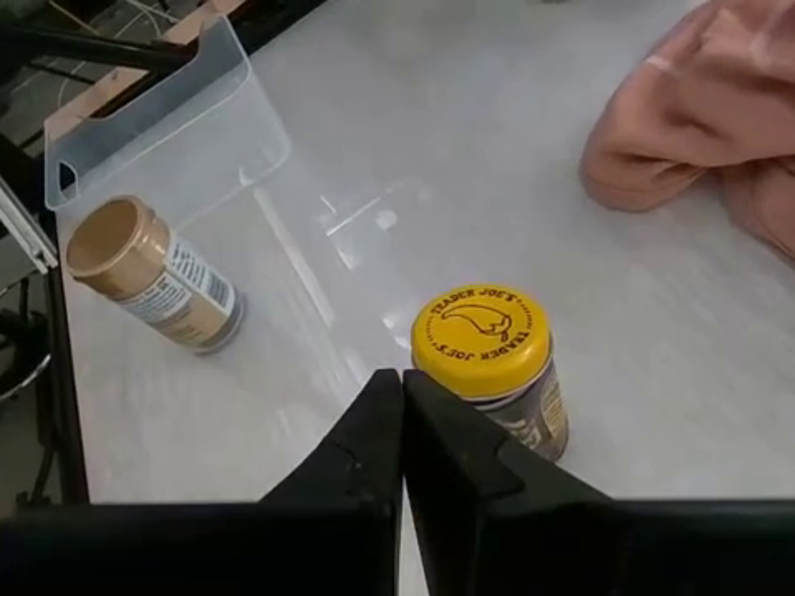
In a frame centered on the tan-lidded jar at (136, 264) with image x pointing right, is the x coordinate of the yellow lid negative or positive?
Positive
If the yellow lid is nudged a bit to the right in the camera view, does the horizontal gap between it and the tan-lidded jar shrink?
No
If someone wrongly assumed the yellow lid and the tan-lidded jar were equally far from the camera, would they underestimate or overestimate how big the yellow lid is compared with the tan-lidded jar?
Overestimate
